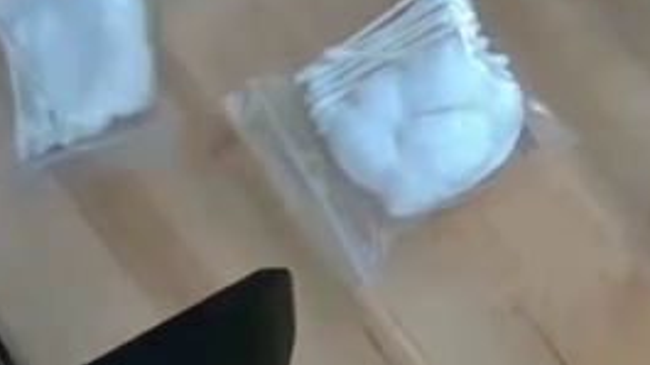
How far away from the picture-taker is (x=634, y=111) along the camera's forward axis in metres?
0.295

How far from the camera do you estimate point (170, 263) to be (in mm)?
359

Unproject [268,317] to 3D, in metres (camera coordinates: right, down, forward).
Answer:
(-0.006, 0.016, 0.098)

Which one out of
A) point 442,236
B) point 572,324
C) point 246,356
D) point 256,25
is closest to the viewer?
point 246,356

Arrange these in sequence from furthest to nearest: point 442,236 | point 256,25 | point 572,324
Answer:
point 256,25 → point 442,236 → point 572,324

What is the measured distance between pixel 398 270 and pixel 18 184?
0.184 meters

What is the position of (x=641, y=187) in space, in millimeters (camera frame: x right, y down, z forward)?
(120, 2, 290)

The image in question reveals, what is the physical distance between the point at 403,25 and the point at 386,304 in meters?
0.112

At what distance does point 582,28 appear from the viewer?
30.7 cm

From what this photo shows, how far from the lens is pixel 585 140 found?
0.300 m

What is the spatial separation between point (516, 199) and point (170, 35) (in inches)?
6.83

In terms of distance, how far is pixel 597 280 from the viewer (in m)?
0.292

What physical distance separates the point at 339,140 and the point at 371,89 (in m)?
0.024

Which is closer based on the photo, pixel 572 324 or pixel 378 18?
pixel 572 324

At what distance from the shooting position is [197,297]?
35.2 cm

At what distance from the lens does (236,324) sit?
9.0 cm

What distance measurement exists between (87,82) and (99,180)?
0.044 metres

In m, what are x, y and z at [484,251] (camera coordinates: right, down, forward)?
(0.063, 0.027, 0.309)

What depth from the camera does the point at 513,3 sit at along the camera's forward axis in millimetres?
319

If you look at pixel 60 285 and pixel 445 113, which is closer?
pixel 445 113

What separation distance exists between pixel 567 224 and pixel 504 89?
58 millimetres

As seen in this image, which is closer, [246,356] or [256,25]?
[246,356]

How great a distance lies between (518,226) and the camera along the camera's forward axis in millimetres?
306
